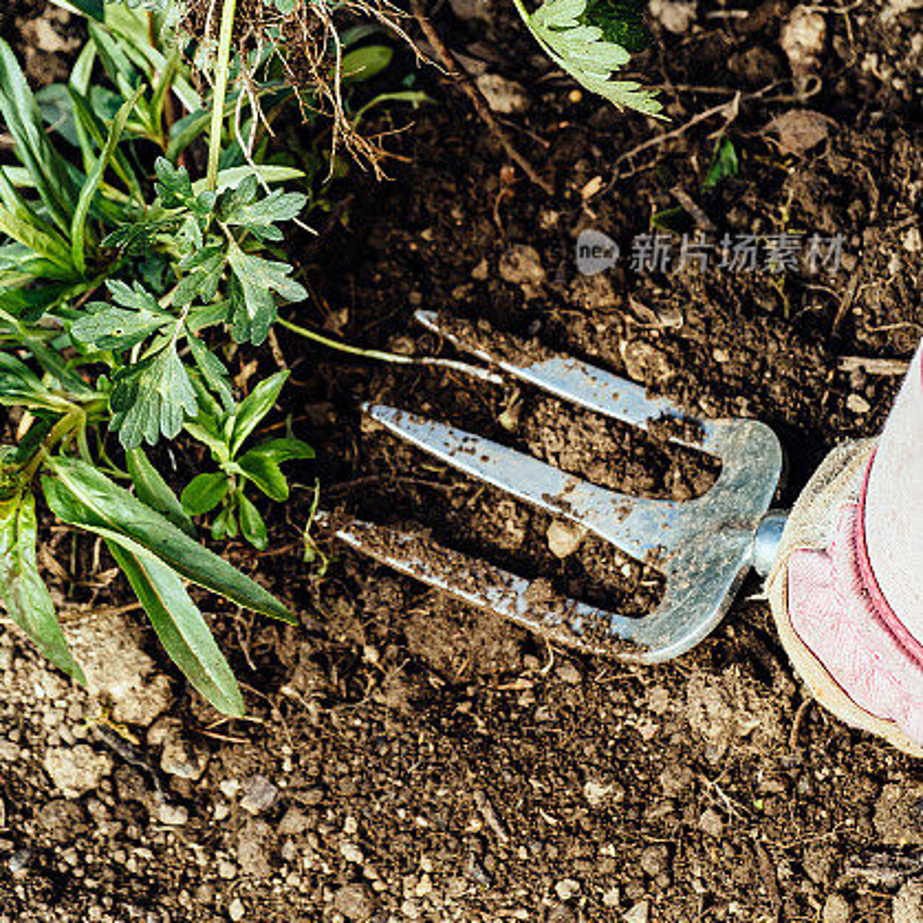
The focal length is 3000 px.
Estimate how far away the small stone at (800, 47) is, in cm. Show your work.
Edges: (822, 12), (796, 86)
Actual size ≈ 2.8 cm
Apparent size = sqrt((822 - 796)^2 + (86 - 12)^2) = 78 px
Depth = focal length * actual size / apparent size = 3000 * 2.8 / 78 = 107.7 cm
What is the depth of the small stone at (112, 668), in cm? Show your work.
Edges: (80, 616), (150, 723)
Actual size ≈ 4.3 cm
Apparent size = sqrt((150 - 80)^2 + (723 - 616)^2) = 128 px
Depth = focal length * actual size / apparent size = 3000 * 4.3 / 128 = 100.8 cm
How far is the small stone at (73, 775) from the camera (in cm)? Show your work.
Edges: (43, 763), (111, 764)
Actual size ≈ 2.3 cm
Apparent size = sqrt((111 - 43)^2 + (764 - 763)^2) = 68 px
Depth = focal length * actual size / apparent size = 3000 * 2.3 / 68 = 101.5 cm
